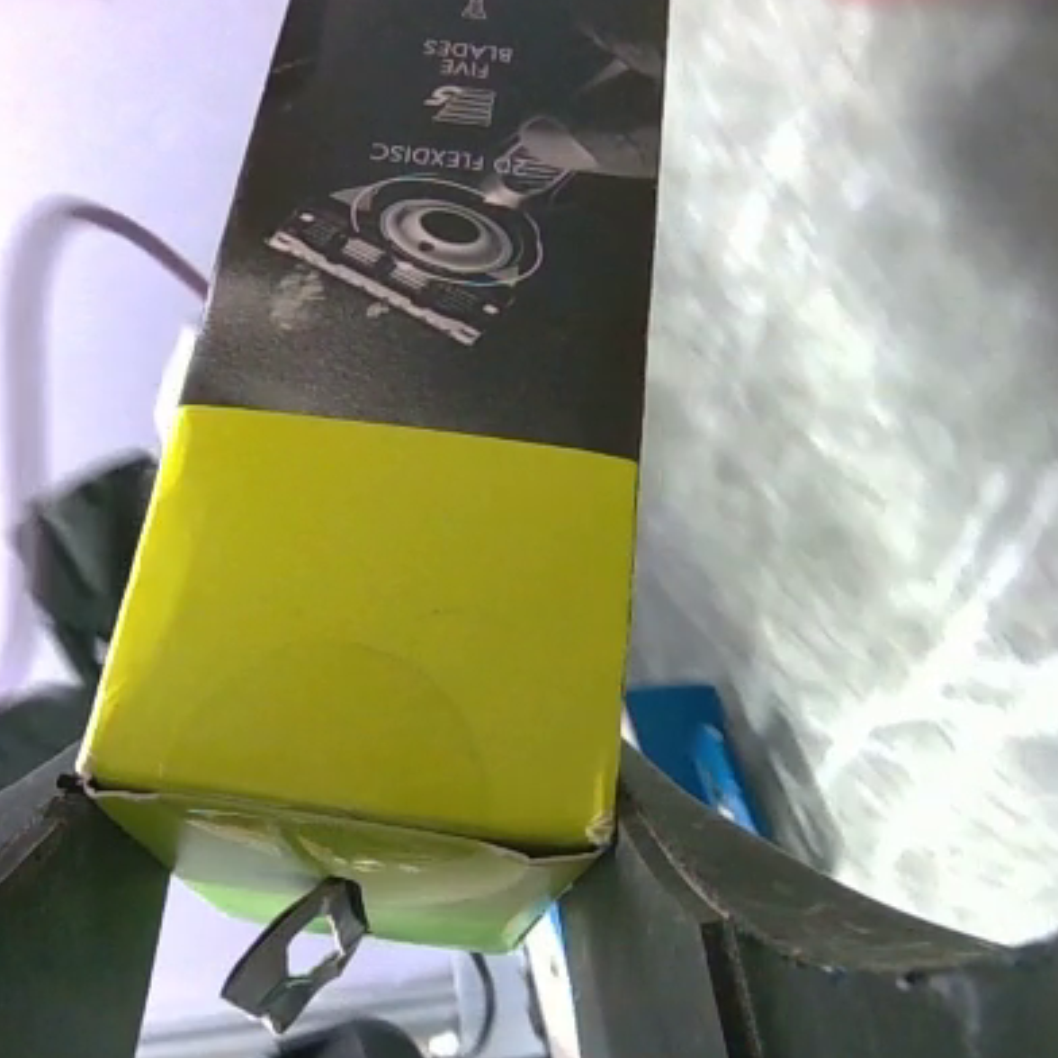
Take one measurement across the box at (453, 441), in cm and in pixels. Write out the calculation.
Actual size ~ 5.1 cm
Opposite edges: (175, 421), (638, 455)
Size in pixels = sqrt((638 - 175)**2 + (455 - 421)**2) = 464 px
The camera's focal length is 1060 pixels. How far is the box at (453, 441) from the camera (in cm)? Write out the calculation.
Depth = focal length * actual size / size in pixels = 1060 * 5.1 / 464 = 11.7 cm
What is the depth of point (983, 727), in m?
0.234
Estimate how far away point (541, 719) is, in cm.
10.5
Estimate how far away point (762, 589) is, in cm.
32.7
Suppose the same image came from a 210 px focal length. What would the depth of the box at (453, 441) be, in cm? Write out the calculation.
Depth = focal length * actual size / size in pixels = 210 * 5.1 / 464 = 2.3 cm
